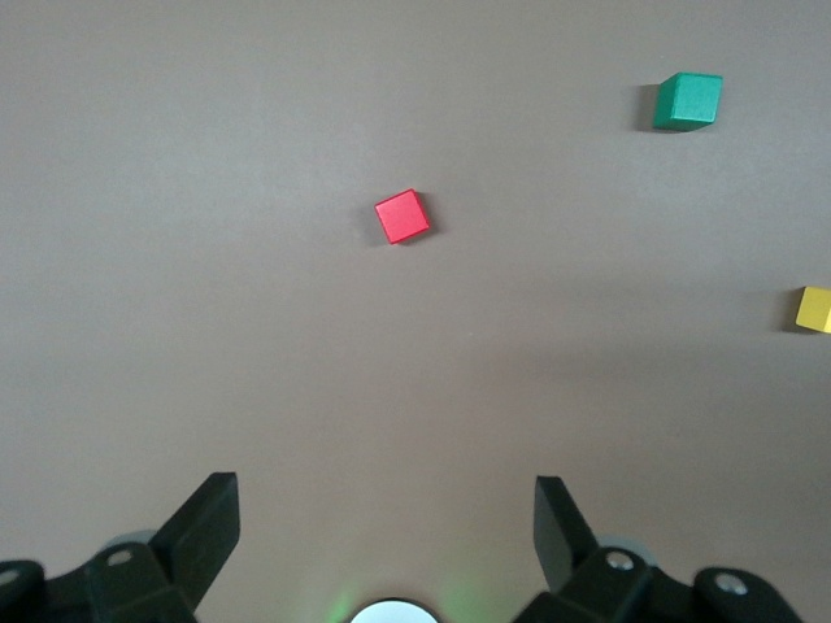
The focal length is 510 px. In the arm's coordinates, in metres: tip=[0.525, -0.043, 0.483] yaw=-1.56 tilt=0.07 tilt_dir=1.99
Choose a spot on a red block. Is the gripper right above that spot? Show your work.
Red block: at (403, 217)
Spot straight below the gripper: (435, 321)
Error right in the picture ≈ -0.033 m
Error up in the picture ≈ 0.127 m
Picture right, in the arm's axes = (cos(yaw), sin(yaw)) = (cos(-1.56), sin(-1.56)) = (0.011, -1.000)
Picture up, in the arm's axes = (-sin(yaw), cos(yaw)) = (1.000, 0.011)
Move = error right · picture right + error up · picture up = -0.033 · (0.011, -1.000) + 0.127 · (1.000, 0.011) = (0.127, 0.034) m
New position = tip + move = (0.525, -0.043) + (0.127, 0.034) = (0.652, -0.009) m
Distance to move = √(0.127² + 0.034²) = 0.131 m
Lined up (within 0.02 m)? 0.131 ≥ 0.02, so no
